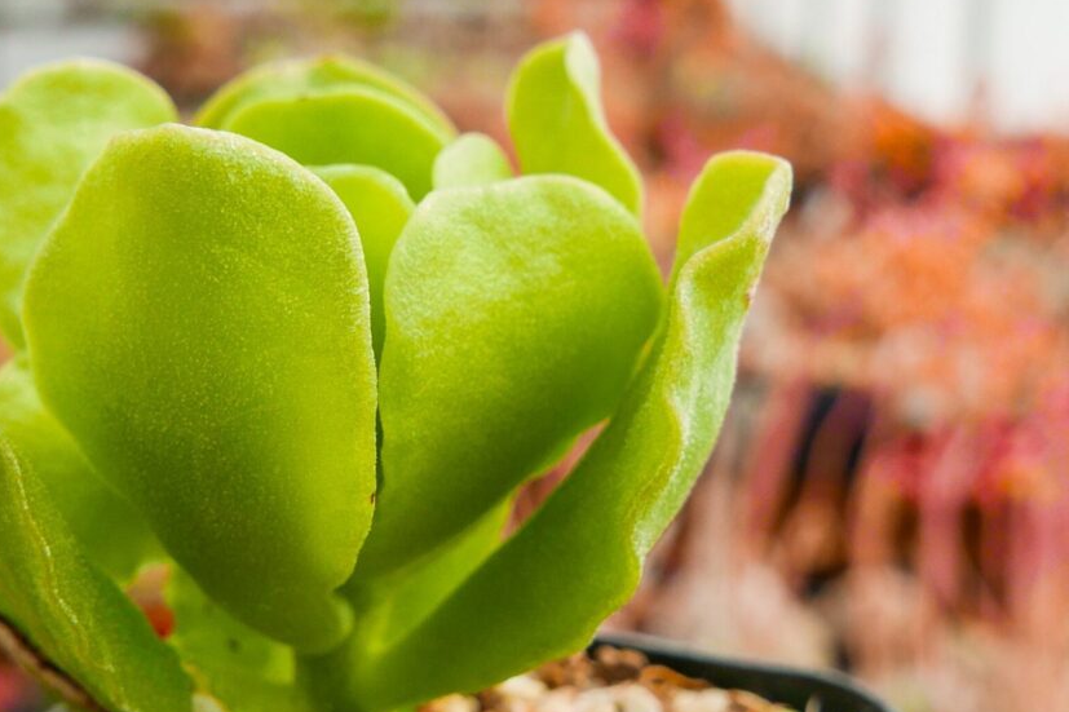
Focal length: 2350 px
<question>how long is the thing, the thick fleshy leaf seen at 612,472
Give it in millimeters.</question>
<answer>50 mm</answer>
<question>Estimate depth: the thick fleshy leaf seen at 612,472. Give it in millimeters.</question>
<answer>173 mm</answer>
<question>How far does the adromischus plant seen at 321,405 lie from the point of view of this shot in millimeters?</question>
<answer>165 mm</answer>
